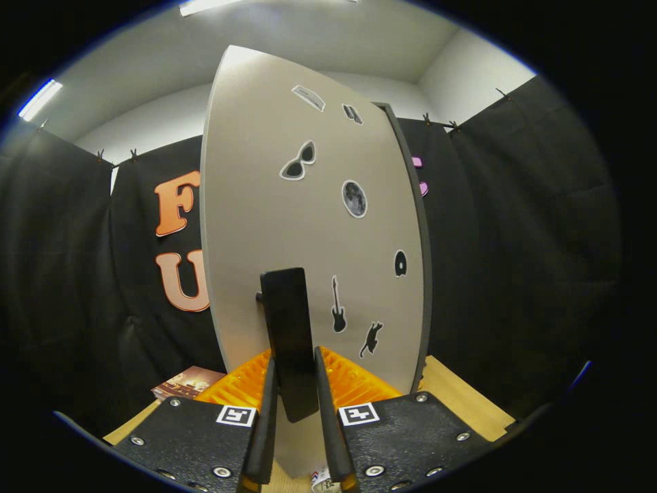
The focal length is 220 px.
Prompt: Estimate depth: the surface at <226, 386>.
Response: About 0.081 m

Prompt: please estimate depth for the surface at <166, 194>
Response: About 0.799 m

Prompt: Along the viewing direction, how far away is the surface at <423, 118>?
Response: About 1.098 m

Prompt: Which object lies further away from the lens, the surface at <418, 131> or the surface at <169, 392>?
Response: The surface at <418, 131>

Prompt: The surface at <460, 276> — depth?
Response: About 0.926 m

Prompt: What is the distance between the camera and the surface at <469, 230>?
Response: About 0.943 m

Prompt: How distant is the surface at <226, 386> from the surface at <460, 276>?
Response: About 1.089 m

